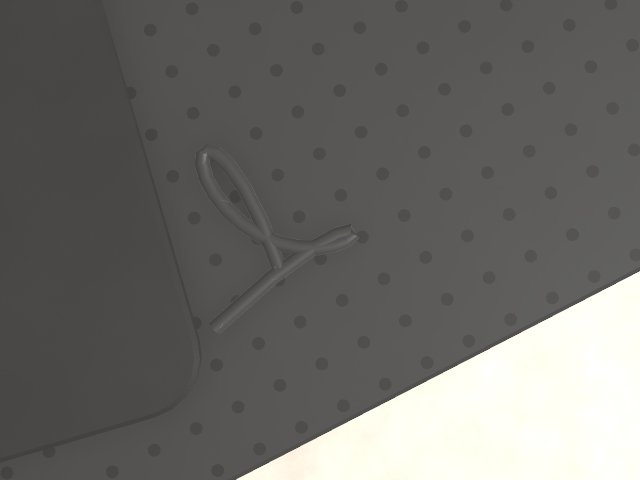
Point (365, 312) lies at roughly 0.366m from the camera.
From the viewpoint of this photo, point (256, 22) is 0.367m away.
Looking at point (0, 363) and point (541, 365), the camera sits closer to point (0, 363).
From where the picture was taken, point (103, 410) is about 0.355m away.
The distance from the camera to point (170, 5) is 0.367m.
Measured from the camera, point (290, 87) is 0.367m away.
